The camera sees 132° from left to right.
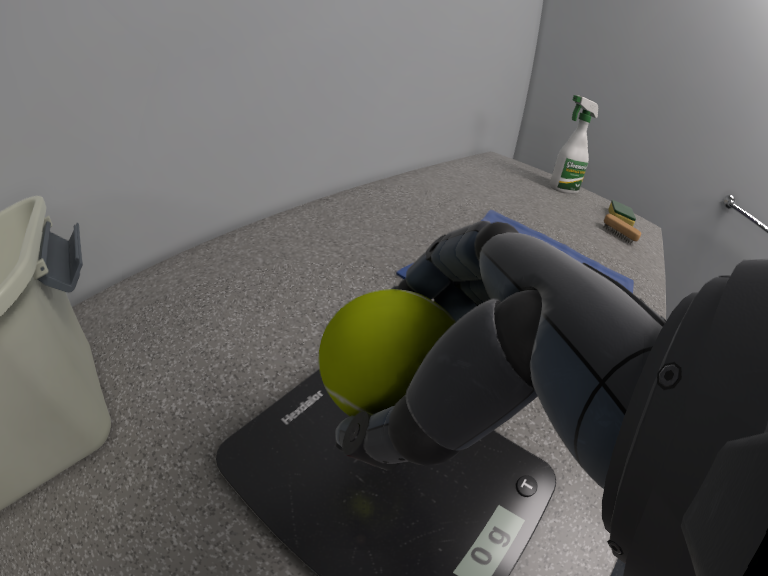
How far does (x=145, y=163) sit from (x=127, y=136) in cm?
4.5

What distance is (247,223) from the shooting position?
0.50m

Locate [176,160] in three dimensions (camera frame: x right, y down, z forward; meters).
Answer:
(-0.274, -0.168, 0.359)

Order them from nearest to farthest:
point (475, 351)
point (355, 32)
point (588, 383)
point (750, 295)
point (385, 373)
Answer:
1. point (750, 295)
2. point (588, 383)
3. point (475, 351)
4. point (385, 373)
5. point (355, 32)

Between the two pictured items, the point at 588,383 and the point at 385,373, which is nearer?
the point at 588,383

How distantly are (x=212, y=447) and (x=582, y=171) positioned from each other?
0.97 m

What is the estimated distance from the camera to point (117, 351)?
27.7cm

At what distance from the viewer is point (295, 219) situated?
1.710 ft

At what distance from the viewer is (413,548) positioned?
0.17m

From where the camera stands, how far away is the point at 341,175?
1.995 feet

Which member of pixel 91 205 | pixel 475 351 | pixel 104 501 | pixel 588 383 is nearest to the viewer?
pixel 588 383

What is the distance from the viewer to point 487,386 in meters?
0.07

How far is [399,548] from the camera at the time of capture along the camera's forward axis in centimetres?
16.8

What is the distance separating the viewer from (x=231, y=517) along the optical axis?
182 mm

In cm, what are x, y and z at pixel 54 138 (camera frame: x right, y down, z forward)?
(-36.9, -16.7, 21.4)

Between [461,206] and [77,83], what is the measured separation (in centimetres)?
64.4

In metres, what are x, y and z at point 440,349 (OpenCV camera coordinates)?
(0.014, 0.015, 0.079)

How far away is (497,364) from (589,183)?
1305mm

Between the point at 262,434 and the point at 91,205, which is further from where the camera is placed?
the point at 91,205

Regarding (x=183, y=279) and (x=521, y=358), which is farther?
(x=183, y=279)

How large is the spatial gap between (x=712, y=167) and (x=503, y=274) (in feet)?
4.25

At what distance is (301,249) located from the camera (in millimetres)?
454

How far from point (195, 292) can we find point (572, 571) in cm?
47.4
